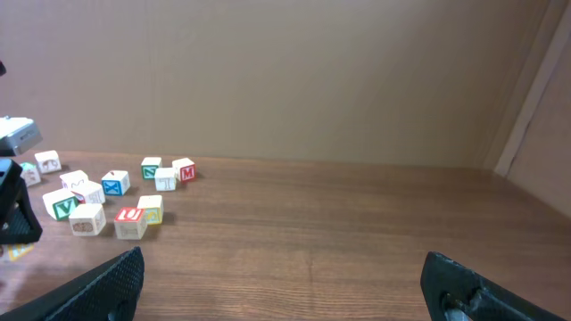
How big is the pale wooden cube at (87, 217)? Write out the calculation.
True span ≈ 4.1 cm
Opposite edges: (87, 204), (87, 235)
Span in the image = 235 − 204 = 31 px
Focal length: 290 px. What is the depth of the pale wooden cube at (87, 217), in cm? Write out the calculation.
Depth = focal length × true span / span in the image = 290 × 4.1 / 31 = 38.4 cm
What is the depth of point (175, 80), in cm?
56.9
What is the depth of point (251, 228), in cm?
42.0
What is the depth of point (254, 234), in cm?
40.8
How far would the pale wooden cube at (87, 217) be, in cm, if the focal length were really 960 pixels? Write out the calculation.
Depth = focal length × true span / span in the image = 960 × 4.1 / 31 = 127.0 cm
